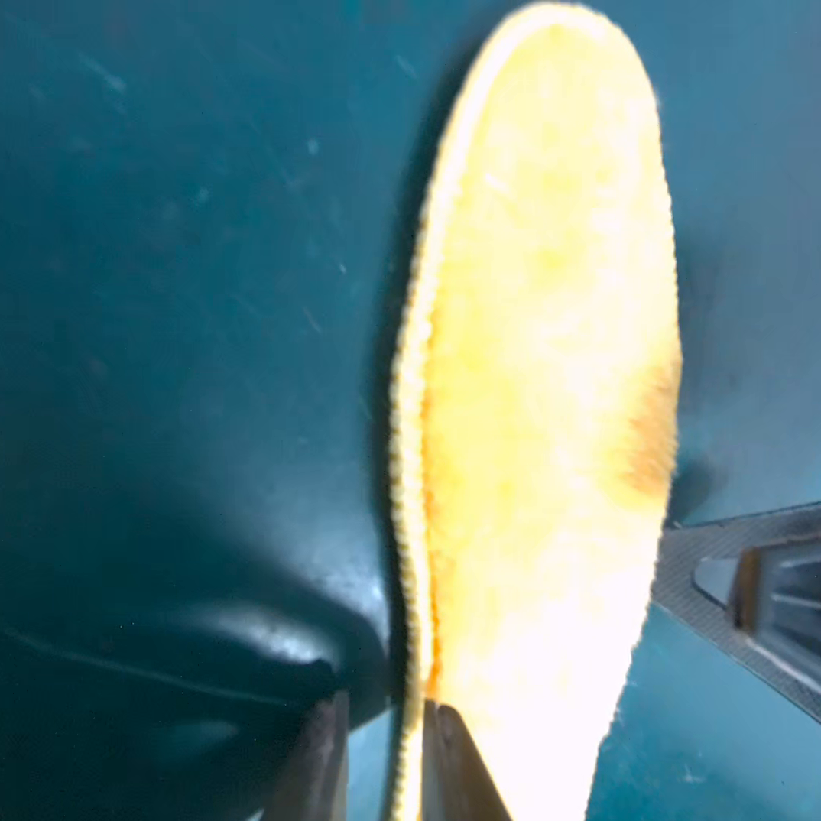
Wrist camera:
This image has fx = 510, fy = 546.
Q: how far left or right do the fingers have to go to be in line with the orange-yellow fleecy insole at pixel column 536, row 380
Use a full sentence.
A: The sideways correction needed to align the end effector with the orange-yellow fleecy insole at pixel column 536, row 380 is 2.9 centimeters to the right.
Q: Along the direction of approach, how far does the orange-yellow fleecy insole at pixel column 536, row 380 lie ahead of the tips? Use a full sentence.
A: The orange-yellow fleecy insole at pixel column 536, row 380 lies ahead of the gripper tips, along the gripper axis, by 3.3 centimeters.
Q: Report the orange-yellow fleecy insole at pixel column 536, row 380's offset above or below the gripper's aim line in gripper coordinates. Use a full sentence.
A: The TCP, moving up or down in the gripper's own frame to center on the orange-yellow fleecy insole at pixel column 536, row 380, needs to go 5.3 centimeters up.
